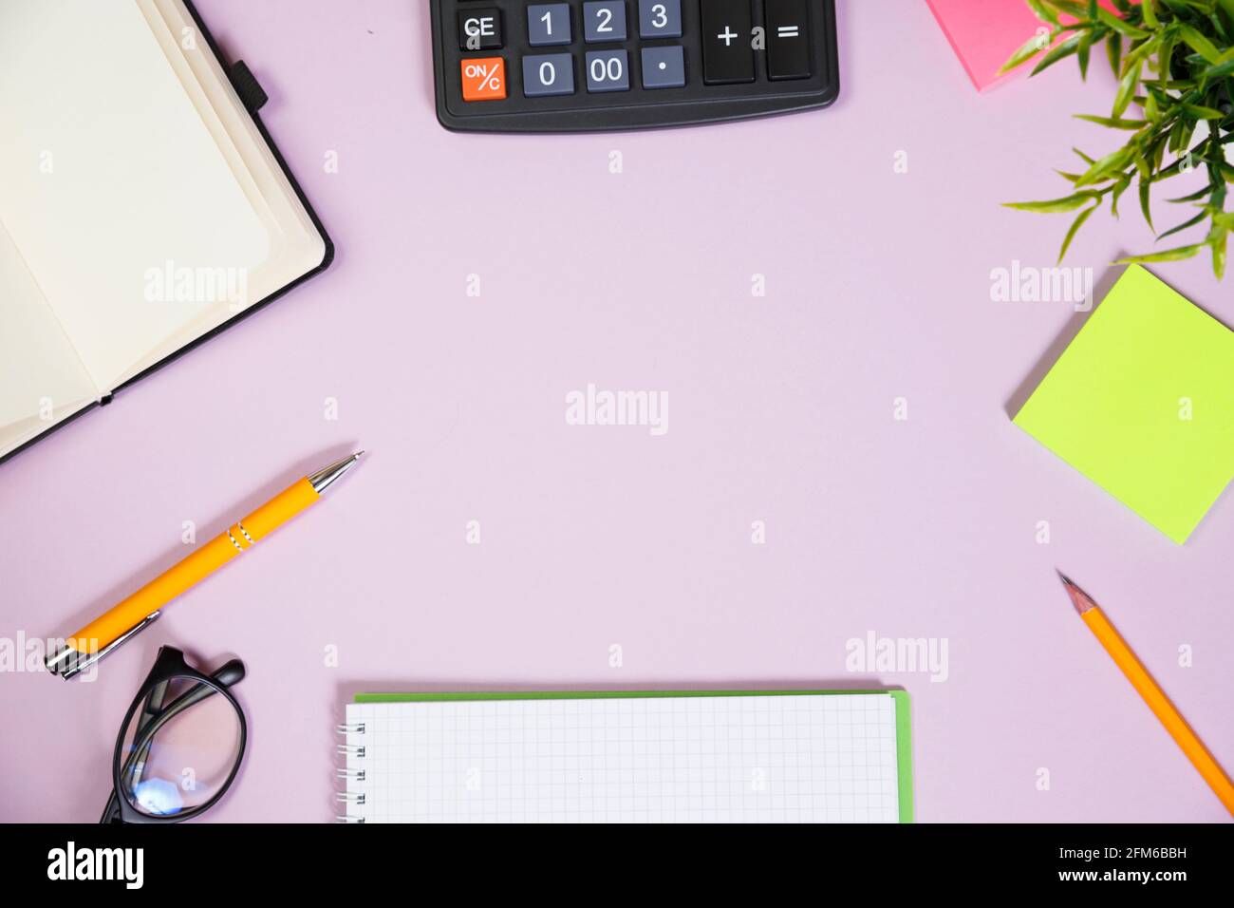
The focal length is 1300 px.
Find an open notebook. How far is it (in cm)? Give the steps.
Position in the image: (629, 755)
Opposite edges: (348, 760), (911, 760)
Size in the image = 911 − 348 = 563 px
Actual size ≈ 20.9 cm
Distance from the camera = focal length × actual size ÷ size in the image = 1300 × 20.9 ÷ 563 = 48.3 cm
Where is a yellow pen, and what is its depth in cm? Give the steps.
Position in the image: (189, 572)
Opposite edges: (50, 671), (362, 451)
Size in the image = √((362 − 50)² + (671 − 451)²) = 382 px
Actual size ≈ 14.0 cm
Distance from the camera = focal length × actual size ÷ size in the image = 1300 × 14.0 ÷ 382 = 47.6 cm
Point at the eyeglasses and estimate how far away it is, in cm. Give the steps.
Position in the image: (177, 743)
Opposite edges: (140, 822), (233, 658)
Size in the image = √((233 − 140)² + (822 − 658)²) = 189 px
Actual size ≈ 7.0 cm
Distance from the camera = focal length × actual size ÷ size in the image = 1300 × 7.0 ÷ 189 = 48.1 cm
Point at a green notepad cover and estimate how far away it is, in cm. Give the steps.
Position in the image: (583, 695)
Opposite edges: (356, 695), (908, 730)
Size in the image = √((908 − 356)² + (730 − 695)²) = 553 px
Actual size ≈ 20.6 cm
Distance from the camera = focal length × actual size ÷ size in the image = 1300 × 20.6 ÷ 553 = 48.4 cm
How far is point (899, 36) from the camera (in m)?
0.48
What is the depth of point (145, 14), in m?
0.47
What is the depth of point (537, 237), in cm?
48.8
